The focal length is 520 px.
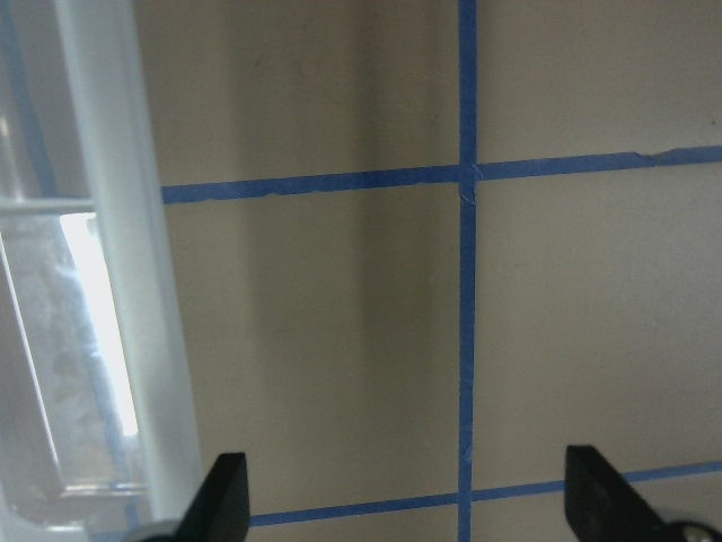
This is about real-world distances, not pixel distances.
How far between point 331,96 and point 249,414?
8.21 inches

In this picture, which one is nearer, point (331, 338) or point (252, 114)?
point (252, 114)

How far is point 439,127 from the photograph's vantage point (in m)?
0.30

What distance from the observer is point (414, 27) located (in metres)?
0.28

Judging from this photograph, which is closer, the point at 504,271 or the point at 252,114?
the point at 252,114

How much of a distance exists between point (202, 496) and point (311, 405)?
9.07 inches

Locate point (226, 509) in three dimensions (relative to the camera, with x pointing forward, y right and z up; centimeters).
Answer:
(12.4, -3.4, -5.8)

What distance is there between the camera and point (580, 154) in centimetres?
30.9

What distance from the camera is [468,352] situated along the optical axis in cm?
34.5

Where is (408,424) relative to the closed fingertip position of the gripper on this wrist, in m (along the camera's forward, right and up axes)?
(0.200, 0.018, -0.048)

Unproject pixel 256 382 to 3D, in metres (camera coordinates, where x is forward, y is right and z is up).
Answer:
(0.338, -0.072, -0.074)

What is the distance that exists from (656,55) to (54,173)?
1.123ft

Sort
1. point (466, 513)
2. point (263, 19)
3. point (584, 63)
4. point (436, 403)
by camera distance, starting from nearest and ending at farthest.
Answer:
point (263, 19), point (584, 63), point (436, 403), point (466, 513)

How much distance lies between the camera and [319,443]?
14.08 inches

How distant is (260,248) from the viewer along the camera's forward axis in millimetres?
310

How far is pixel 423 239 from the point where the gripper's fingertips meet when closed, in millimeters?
177

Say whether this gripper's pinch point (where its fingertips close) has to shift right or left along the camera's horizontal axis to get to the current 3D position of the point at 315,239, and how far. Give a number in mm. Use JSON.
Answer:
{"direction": "left", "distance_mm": 42}

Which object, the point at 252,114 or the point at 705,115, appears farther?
the point at 705,115

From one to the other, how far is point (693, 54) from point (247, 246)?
280 mm

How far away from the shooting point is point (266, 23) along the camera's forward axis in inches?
10.70

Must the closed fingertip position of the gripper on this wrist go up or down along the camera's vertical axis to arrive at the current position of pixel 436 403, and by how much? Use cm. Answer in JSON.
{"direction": "down", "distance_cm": 3.3}

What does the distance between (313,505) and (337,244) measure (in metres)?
0.20

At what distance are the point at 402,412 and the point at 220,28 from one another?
25.9cm

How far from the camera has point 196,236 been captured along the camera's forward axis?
0.30 m

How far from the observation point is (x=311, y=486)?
0.37 m

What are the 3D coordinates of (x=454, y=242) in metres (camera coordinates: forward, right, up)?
(0.320, 0.053, 0.015)

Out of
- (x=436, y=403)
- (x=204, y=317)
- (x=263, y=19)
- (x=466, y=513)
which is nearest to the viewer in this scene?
(x=263, y=19)
